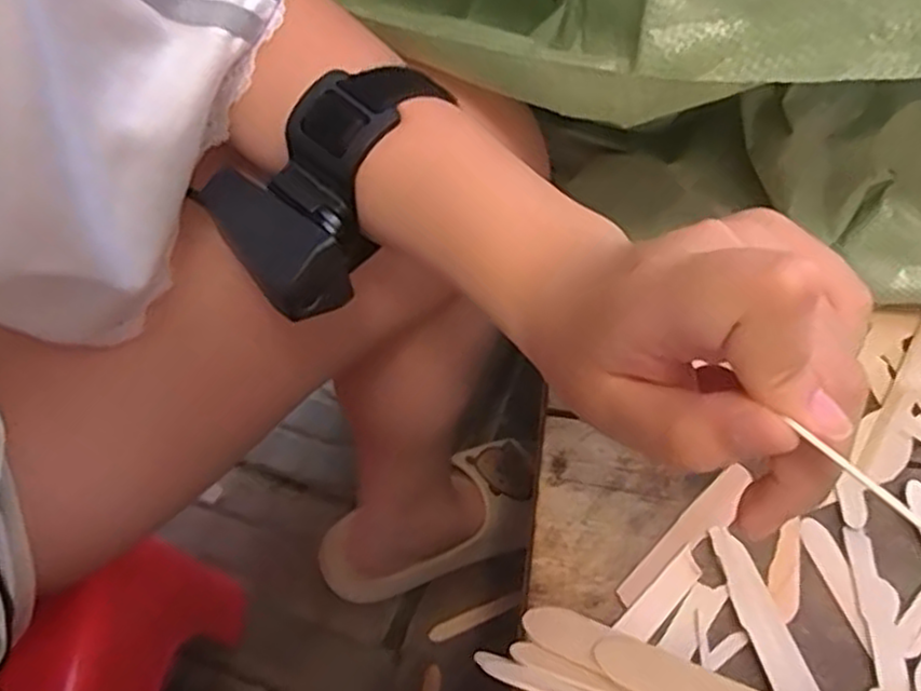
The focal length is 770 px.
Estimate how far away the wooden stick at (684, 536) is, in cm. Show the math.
Endpoints: (621, 604), (750, 475)
Physical size ≈ 8.2 cm
Apparent size = √((750 − 621)² + (604 − 475)²) = 182 px
Depth = focal length × physical size ÷ apparent size = 770 × 8.2 ÷ 182 = 34.7 cm
